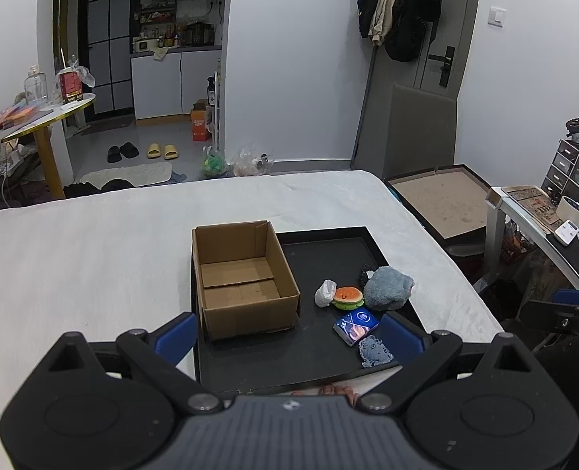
### How far is the grey plush @ (389, 288) from where the picture was taken (millimeters)?
Approximately 503 millimeters.

### The spot at pixel (203, 15) nearer to the lens than the burger toy @ (348, 296)? Yes or no?
No.

### From the grey plush @ (389, 288), how far is the framed board @ (441, 202) (millimeters)?
Approximately 544 millimeters.

### Depth comparison between the blue packet @ (356, 326) and the black tray @ (325, 250): which is farther?
The black tray.

### Measure how far the black tray @ (325, 250) and the burger toy @ (348, 296) are from each other. (Unit: millimeters)
Approximately 180 millimeters.

### Camera distance of the framed board @ (441, 202) (millimeters)?
Approximately 889 millimeters.

### So how far away from us is the white bed @ (94, 250) in this picture (millimeters)?
Approximately 615 millimeters.

